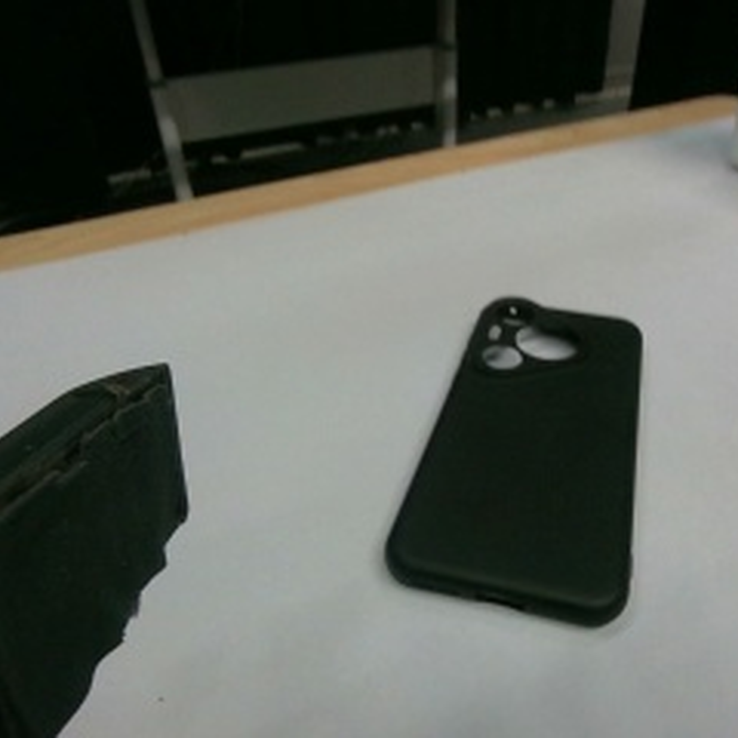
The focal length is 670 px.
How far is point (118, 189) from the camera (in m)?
1.785
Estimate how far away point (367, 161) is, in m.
2.161
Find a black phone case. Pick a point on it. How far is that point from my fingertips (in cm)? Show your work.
Where the fingertips would meet: at (505, 413), depth ~ 11.4 cm
Black phone case: at (508, 533), depth ~ 21.9 cm
Ahead = object depth - fingertip depth = 21.9 - 11.4 = 10.5 cm
Right of the fingertips ~ 1.0 cm
Down from the fingertips ~ 4.6 cm
Total distance = sqrt(ahead**2 + right**2 + down**2) = sqrt(10.5**2 + 1.0**2 + 4.6**2) = 11.5 cm
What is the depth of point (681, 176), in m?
0.487
